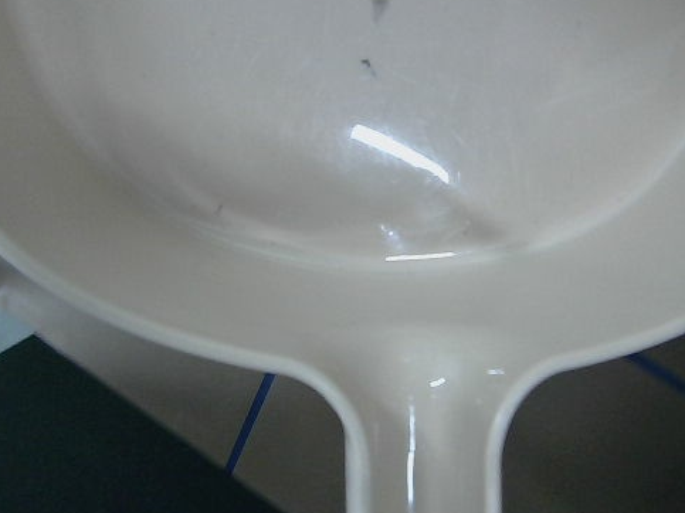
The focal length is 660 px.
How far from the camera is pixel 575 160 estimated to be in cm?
17.4

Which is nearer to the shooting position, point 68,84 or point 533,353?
point 533,353

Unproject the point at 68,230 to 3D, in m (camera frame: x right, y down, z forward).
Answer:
(-0.062, -0.006, 0.151)

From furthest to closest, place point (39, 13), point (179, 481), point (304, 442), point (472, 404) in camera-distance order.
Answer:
point (179, 481) > point (304, 442) > point (39, 13) > point (472, 404)

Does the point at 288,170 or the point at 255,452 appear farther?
the point at 255,452

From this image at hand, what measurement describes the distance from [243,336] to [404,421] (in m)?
0.038

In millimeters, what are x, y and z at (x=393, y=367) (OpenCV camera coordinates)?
(11, 23, 138)

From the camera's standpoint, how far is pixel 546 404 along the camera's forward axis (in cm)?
52.9

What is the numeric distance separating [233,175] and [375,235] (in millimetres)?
43

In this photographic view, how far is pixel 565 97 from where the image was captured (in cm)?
17.5

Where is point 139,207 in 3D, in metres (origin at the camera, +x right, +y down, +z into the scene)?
(-0.053, -0.013, 0.177)

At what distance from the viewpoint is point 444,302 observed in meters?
0.158

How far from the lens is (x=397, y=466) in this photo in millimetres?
129

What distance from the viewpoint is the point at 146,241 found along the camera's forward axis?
0.165 meters

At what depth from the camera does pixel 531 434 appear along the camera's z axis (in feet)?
1.790

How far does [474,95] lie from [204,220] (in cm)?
8.1

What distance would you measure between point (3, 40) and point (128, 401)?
0.678 meters

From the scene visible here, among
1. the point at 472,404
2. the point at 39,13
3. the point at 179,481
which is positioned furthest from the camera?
the point at 179,481

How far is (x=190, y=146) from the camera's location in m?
0.184

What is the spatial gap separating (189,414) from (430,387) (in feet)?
2.119

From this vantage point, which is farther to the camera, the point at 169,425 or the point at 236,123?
the point at 169,425

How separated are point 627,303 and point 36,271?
0.125 m

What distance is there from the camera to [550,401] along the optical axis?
1.724ft
